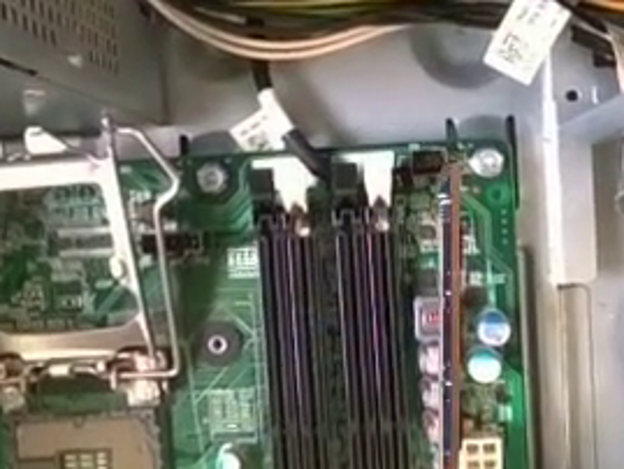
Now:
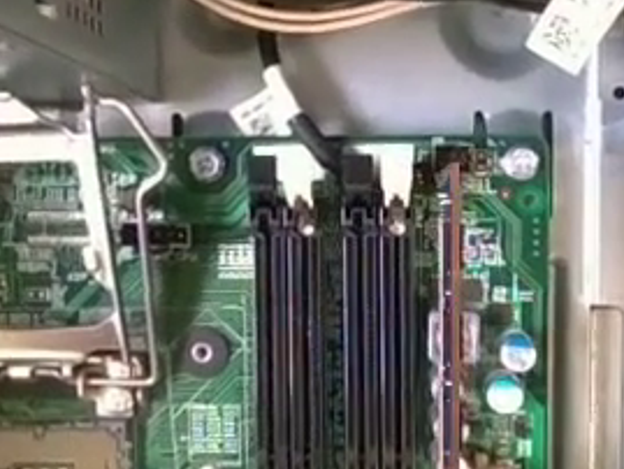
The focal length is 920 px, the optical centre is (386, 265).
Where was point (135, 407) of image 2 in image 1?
[162, 395]
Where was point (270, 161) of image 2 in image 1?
[267, 173]
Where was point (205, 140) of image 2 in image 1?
[209, 157]
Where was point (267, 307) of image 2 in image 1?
[273, 301]
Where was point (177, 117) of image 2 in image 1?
[183, 138]
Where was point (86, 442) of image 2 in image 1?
[121, 428]
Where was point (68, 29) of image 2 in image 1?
[91, 73]
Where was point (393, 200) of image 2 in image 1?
[376, 201]
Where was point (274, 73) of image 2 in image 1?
[268, 95]
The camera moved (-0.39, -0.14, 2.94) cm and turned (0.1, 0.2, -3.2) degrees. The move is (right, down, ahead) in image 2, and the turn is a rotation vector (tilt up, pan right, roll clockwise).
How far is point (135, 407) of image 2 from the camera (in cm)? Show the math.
Same point in image 1: (162, 395)
Lens distortion: small
Without the rotation = (162, 395) rotated by (-0.1, -0.2, 3.2) degrees = (152, 384)
Shift in y = 384 - 407 = -23 px
Pixels from centre = 384 - 265 = 119 px
Depth = (focal length * move down - pixels from centre * move ahead) / shift = (920 * (-0.14) - 119 * 2.94) / (-23) = (-128.8 - 349.86) / (-23) = -478.66 / (-23) = 20.8 cm
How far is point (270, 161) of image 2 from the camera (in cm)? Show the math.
Same point in image 1: (267, 173)
Lens distortion: small
Without the rotation = (267, 173) rotated by (-0.1, -0.2, 3.2) degrees = (269, 168)
Shift in y = 168 - 161 = 7 px, too small to triangulate
Depth by eye: about 19.3 cm
